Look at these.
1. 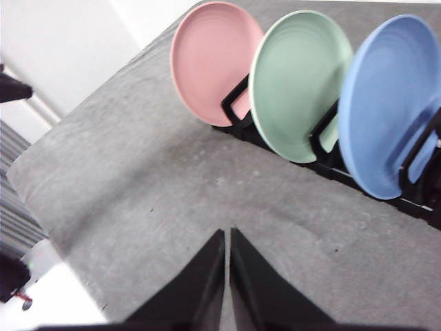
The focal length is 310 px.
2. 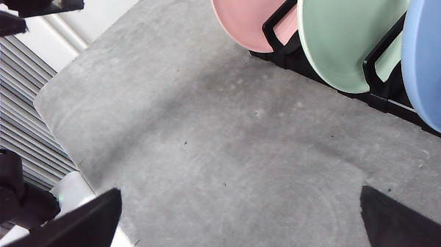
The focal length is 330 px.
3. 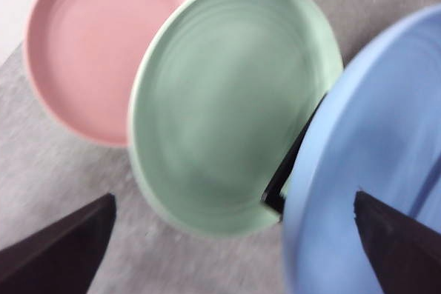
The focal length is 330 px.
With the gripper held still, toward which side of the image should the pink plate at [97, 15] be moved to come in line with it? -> right
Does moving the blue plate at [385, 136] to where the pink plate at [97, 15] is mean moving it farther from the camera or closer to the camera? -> farther
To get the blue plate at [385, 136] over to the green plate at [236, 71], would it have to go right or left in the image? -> left
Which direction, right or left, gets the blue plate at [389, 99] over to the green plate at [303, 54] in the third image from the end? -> left
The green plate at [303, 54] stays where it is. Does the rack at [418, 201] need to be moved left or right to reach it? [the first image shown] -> left
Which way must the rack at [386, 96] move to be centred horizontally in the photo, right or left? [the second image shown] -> left
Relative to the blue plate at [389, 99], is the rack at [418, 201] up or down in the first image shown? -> down
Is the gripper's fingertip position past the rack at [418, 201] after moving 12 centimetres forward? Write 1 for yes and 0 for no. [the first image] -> 0
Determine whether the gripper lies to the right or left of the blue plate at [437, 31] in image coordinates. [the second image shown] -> left
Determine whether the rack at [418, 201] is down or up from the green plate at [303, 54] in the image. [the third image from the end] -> down
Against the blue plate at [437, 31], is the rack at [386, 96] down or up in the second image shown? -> down
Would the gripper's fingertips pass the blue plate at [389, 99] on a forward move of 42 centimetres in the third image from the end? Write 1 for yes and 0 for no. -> 1
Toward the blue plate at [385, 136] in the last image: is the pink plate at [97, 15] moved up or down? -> down
